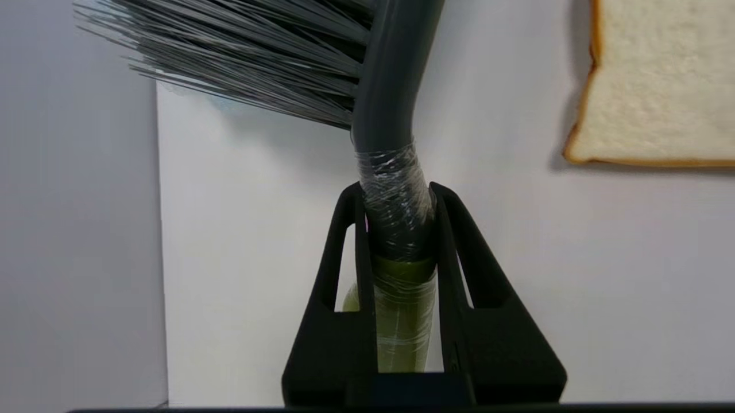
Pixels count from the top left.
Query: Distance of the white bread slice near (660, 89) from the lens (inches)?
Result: 5.4
